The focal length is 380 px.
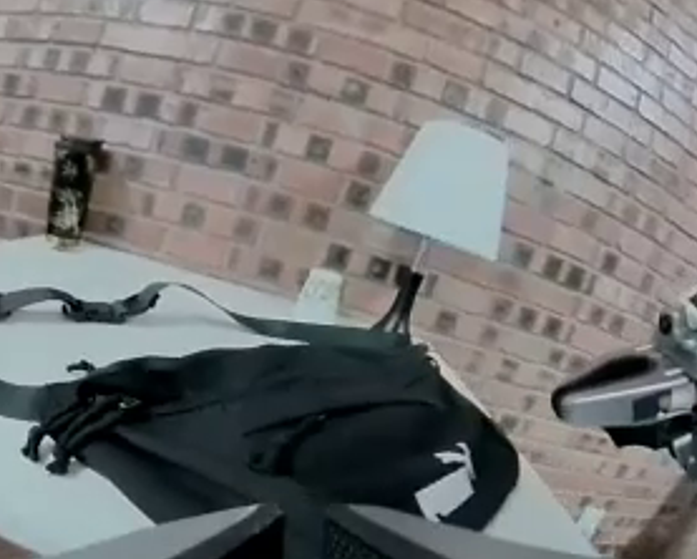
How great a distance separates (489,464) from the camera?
0.31 metres

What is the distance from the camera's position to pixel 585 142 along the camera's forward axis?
0.75 metres

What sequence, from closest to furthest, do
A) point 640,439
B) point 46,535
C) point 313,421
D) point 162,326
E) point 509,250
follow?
point 46,535, point 313,421, point 640,439, point 162,326, point 509,250

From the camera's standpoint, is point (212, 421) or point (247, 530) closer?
point (247, 530)

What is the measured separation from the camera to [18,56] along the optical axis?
0.58 meters

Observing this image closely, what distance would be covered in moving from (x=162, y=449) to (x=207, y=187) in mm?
591

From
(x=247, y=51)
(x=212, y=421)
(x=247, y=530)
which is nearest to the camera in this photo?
(x=247, y=530)

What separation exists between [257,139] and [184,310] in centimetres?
36.3

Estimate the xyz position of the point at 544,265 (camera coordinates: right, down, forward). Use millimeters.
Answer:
(418, -35, 785)

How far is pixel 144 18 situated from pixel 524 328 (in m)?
1.00

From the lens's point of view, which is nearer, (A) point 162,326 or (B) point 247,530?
(B) point 247,530

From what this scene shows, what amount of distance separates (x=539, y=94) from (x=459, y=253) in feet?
1.20

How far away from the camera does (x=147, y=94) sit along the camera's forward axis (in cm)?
63.5

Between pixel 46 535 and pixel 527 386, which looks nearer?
pixel 46 535

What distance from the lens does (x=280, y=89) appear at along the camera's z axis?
0.67 meters

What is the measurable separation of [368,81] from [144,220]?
0.50 metres

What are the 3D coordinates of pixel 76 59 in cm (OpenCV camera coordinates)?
(-52.4, -46.3, 60.0)

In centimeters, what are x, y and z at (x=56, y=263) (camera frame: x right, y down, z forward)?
(-45.9, -3.7, 50.0)

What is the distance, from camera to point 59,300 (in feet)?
1.09

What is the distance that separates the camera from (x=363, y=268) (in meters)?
0.74

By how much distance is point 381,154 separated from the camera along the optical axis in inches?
27.88

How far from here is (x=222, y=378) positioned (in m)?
0.27

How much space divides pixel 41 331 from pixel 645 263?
3.735 ft
